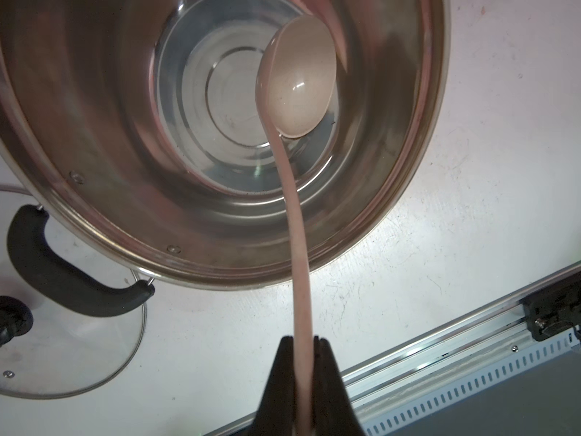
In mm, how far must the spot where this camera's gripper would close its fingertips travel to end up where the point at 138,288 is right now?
132

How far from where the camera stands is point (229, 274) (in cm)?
17.6

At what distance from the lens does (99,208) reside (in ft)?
0.562

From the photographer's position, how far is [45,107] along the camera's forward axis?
0.165 meters

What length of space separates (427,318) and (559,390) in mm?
265

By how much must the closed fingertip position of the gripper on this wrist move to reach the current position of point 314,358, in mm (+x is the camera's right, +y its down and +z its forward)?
(1, -6, -15)

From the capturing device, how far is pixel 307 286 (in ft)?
0.333

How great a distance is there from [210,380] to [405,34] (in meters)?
0.421

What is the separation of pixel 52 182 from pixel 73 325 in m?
0.236

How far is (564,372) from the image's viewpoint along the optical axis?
350 mm

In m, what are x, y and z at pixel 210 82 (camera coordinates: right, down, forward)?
(-0.080, -0.128, 0.250)

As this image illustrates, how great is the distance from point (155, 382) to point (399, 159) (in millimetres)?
394

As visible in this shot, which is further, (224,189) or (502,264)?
(502,264)

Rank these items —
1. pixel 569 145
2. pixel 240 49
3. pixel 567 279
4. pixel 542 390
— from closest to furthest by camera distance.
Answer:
pixel 240 49, pixel 569 145, pixel 567 279, pixel 542 390

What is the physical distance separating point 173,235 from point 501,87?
365 millimetres

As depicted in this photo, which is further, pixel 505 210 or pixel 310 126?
pixel 505 210

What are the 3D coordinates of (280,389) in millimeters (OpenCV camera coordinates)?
(-3, 45, 69)

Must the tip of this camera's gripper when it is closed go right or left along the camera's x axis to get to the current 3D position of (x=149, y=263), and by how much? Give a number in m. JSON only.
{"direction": "left", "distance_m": 0.099}

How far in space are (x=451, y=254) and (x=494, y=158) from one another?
12.1 centimetres

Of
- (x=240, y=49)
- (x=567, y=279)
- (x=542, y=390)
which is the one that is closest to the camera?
(x=240, y=49)

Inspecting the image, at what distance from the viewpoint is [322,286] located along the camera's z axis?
0.315 metres

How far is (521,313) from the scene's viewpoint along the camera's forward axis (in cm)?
32.8

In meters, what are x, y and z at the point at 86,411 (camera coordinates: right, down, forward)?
(-0.269, 0.240, 0.347)

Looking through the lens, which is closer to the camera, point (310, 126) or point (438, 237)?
point (310, 126)

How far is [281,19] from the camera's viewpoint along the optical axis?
0.235 m

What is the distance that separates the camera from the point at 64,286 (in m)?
0.160

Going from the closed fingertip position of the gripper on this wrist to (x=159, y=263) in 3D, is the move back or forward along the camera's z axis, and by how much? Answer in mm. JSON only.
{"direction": "forward", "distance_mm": 74}
